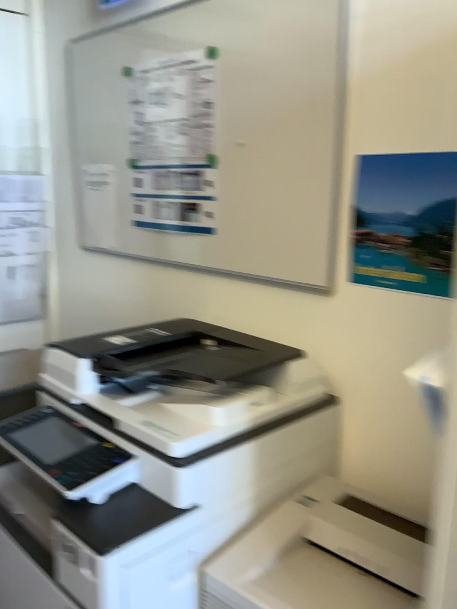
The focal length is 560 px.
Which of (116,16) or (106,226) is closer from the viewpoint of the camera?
(116,16)

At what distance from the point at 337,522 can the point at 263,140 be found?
95 centimetres

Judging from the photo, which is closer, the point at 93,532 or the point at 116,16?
the point at 93,532

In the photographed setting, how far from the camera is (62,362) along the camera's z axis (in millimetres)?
1539

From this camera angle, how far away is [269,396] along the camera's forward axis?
124cm

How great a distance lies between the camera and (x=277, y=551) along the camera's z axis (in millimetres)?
1121

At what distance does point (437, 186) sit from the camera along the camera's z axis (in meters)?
1.06

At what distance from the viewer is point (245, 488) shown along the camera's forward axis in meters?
1.18

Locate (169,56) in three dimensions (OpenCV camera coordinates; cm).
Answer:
(-18, -76, 173)

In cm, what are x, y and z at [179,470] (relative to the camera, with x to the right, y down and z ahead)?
(-10, 33, 111)

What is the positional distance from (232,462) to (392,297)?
52 cm

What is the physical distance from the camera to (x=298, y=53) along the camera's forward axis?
1375 millimetres

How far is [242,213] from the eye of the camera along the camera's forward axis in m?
1.56

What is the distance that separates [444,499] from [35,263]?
6.57ft

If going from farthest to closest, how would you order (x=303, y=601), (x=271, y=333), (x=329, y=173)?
1. (x=271, y=333)
2. (x=329, y=173)
3. (x=303, y=601)

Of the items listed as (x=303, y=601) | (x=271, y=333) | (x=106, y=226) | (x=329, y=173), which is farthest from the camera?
(x=106, y=226)

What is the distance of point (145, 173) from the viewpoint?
5.87 ft

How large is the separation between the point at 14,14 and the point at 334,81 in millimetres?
1492

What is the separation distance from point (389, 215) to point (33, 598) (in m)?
1.20

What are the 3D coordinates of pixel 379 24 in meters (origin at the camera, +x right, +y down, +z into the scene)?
(0.31, -0.58, 1.17)

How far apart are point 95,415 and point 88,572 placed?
300 millimetres

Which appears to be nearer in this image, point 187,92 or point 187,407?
point 187,407

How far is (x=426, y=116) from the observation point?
1.06 meters
